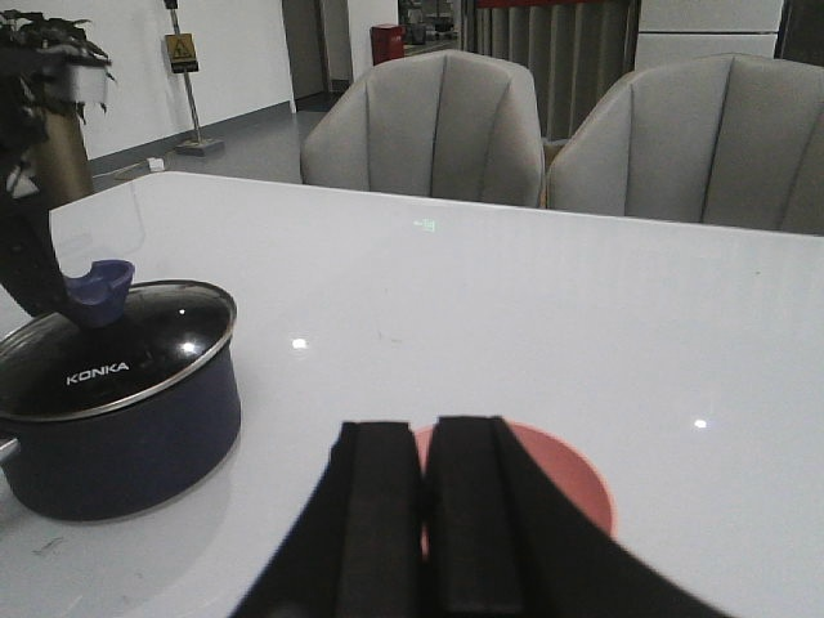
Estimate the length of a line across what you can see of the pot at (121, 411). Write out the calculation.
Actual size ≈ 12.6 cm
Edges: (115, 322), (123, 513)
Size in the image = √((123 − 115)² + (513 − 322)²) = 191 px
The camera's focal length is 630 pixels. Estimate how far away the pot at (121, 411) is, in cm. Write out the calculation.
Depth = focal length × actual size / size in the image = 630 × 12.6 / 191 = 41.6 cm
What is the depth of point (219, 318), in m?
0.469
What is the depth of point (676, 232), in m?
0.808
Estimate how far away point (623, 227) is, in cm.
83.4
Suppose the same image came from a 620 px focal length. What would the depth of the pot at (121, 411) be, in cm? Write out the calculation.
Depth = focal length × actual size / size in the image = 620 × 12.6 / 191 = 40.9 cm
